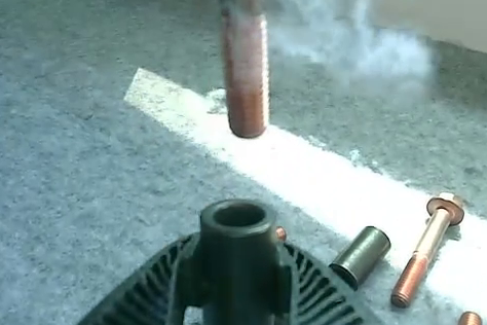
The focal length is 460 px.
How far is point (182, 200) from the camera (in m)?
0.278
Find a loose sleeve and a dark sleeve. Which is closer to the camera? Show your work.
Loose sleeve: at (359, 256), depth: about 22.6 cm
Dark sleeve: at (238, 295), depth: about 11.2 cm
Depths: 11.2 < 22.6
Closer to the camera: dark sleeve
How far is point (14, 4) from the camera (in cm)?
52.0
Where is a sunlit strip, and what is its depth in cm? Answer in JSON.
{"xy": [333, 181], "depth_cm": 29.0}
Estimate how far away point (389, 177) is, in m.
0.292
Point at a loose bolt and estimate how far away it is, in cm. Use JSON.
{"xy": [422, 247], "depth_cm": 23.8}
